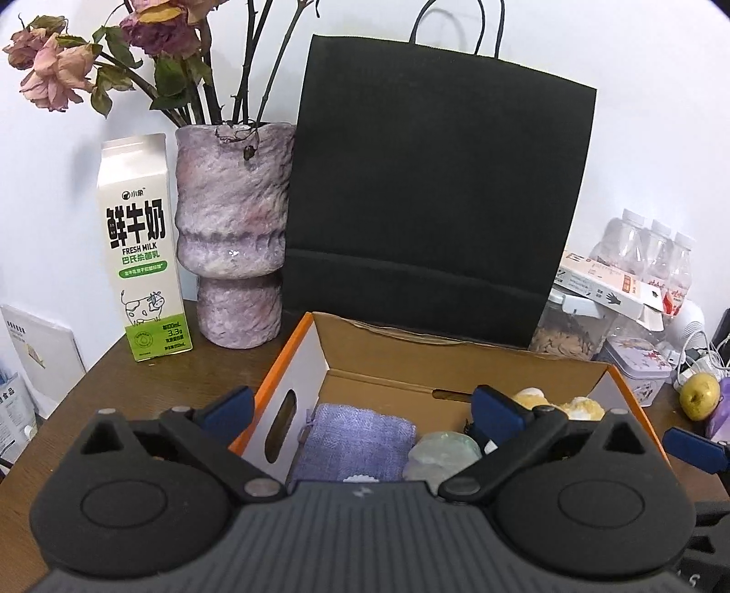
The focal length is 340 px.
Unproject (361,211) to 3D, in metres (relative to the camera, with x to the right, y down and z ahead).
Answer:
(-0.002, -0.078, 0.283)

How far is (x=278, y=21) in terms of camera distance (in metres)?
0.287

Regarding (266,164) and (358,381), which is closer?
(266,164)

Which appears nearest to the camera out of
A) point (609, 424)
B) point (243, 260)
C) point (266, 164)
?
point (609, 424)

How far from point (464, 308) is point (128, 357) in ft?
1.195

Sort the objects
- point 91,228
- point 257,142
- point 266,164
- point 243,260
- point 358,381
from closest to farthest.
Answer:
point 257,142, point 266,164, point 243,260, point 358,381, point 91,228

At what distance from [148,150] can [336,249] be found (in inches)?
8.31

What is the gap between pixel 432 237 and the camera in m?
0.284

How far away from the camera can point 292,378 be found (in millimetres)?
259

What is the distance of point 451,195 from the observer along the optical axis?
26.6cm

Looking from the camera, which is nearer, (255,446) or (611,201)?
(255,446)

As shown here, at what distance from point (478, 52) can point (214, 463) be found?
1.383 feet

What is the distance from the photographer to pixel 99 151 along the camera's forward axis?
367mm

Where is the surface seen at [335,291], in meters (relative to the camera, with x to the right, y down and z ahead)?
(-0.026, -0.011, 0.317)

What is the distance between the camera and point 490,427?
116mm

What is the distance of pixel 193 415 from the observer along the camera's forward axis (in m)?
0.095

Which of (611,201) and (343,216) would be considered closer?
(343,216)

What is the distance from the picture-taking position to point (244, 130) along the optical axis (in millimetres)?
242

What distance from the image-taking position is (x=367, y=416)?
27.8cm

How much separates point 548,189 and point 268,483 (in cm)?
28.5

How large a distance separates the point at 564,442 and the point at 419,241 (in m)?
0.228

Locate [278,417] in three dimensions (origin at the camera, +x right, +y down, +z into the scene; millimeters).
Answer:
(-61, 81, 229)

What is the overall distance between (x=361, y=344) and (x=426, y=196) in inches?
5.85
